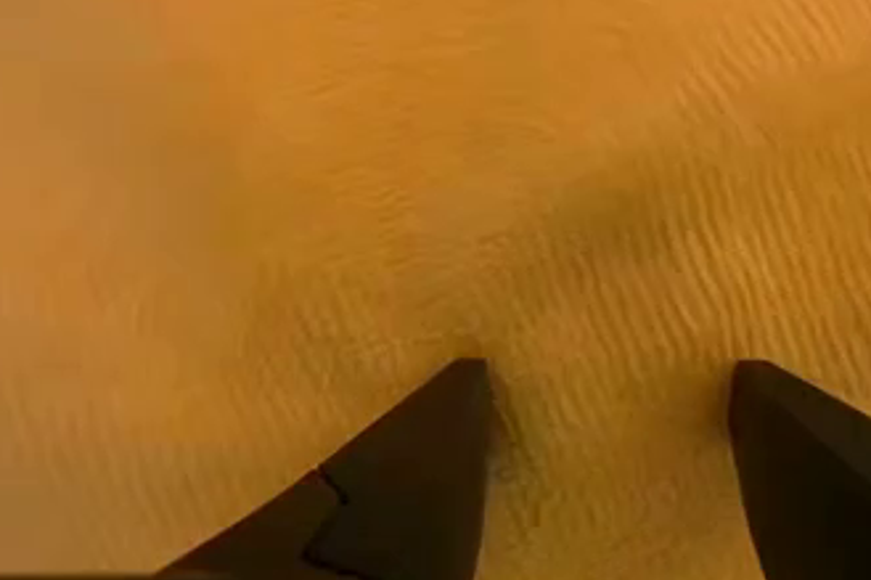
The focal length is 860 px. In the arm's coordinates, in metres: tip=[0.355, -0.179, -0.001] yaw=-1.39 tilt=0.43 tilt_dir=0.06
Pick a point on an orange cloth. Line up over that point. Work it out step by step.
Orange cloth: at (549, 80)
Spot straight below the gripper: (628, 391)
Gap right in the picture: about -0.011 m
Gap up in the picture: about 0.039 m
Picture right, in the arm's axes = (cos(yaw), sin(yaw)) = (cos(-1.39), sin(-1.39)) = (0.180, -0.984)
Picture up, in the arm's axes = (-sin(yaw), cos(yaw)) = (0.984, 0.180)
Move = gap right * picture right + gap up * picture up = -0.011 * (0.180, -0.984) + 0.039 * (0.984, 0.180) = (0.036, 0.018) m
New position = tip + move = (0.355, -0.179) + (0.036, 0.018) = (0.391, -0.161) m
Distance to move = sqrt(0.036^2 + 0.018^2) = 0.040 m
Lined up to begin with (within 0.02 m)? 0.040 >= 0.02, so no
